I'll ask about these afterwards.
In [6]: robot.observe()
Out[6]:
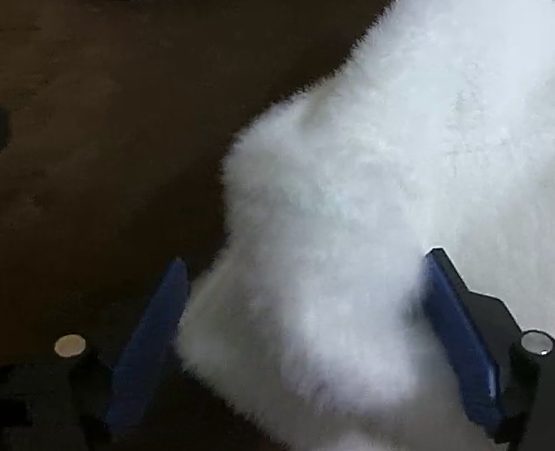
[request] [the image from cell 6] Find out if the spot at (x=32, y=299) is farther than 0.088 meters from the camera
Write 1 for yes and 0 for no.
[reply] 1
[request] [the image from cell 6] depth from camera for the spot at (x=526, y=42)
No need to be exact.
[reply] It's 0.17 meters away.
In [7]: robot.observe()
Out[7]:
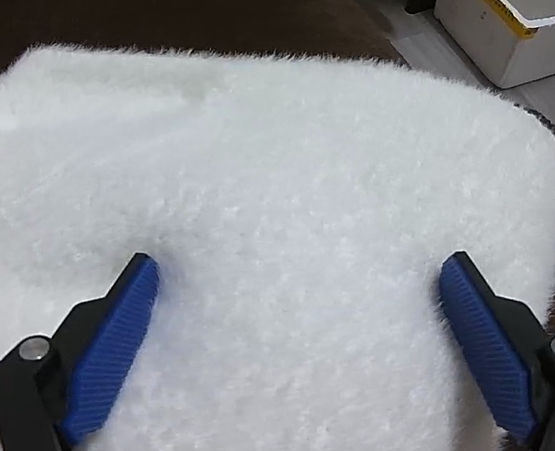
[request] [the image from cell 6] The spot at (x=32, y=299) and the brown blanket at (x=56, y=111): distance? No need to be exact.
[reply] Estimated: 0.15 meters.
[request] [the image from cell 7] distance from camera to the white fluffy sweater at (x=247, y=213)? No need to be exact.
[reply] About 0.12 meters.
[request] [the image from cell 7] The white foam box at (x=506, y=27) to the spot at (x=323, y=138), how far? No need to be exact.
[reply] It's about 0.92 meters.
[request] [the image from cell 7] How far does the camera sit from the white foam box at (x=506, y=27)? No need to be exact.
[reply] Around 0.80 meters.
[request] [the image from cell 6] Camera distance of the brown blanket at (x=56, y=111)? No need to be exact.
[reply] Estimated at 0.28 meters.
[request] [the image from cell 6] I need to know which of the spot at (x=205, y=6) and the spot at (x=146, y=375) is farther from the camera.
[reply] The spot at (x=205, y=6) is the farther one.
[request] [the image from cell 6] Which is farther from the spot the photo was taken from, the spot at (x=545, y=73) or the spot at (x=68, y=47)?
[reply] The farther one is the spot at (x=68, y=47).
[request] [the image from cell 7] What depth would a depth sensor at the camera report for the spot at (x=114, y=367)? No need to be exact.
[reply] Its depth is about 0.09 meters.
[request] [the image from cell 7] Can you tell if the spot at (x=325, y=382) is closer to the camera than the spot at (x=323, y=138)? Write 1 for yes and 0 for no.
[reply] 1
